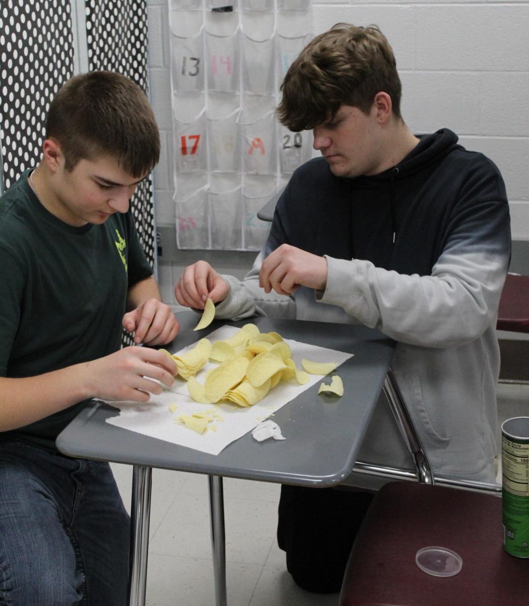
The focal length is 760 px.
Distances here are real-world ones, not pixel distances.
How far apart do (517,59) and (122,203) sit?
1.98 metres

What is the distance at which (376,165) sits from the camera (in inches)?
57.2

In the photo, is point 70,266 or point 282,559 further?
point 282,559

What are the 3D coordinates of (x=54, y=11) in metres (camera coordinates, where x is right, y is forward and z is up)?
(-0.62, 2.24, 0.86)

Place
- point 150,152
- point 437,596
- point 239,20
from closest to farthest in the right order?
point 437,596 < point 150,152 < point 239,20

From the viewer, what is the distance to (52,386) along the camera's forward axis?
3.68 feet

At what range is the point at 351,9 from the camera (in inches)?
109

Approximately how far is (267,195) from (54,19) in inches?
42.7

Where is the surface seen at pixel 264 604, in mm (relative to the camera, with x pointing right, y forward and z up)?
(-1, 1769, -704)

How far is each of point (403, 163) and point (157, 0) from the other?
1.86 meters

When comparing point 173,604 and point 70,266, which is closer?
point 70,266

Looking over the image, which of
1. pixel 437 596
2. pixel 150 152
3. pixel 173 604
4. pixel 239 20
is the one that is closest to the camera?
pixel 437 596

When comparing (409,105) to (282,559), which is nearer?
(282,559)

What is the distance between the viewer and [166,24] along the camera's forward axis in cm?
294

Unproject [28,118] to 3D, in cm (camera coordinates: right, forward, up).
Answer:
(-64, 207, 50)

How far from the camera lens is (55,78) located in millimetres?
2262

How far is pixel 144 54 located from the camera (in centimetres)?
294

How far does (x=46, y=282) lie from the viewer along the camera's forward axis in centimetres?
126

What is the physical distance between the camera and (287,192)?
159cm

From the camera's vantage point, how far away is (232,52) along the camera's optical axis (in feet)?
9.40

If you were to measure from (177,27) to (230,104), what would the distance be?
1.12 feet

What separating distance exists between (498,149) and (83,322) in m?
2.01

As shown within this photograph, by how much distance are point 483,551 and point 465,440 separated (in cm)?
29
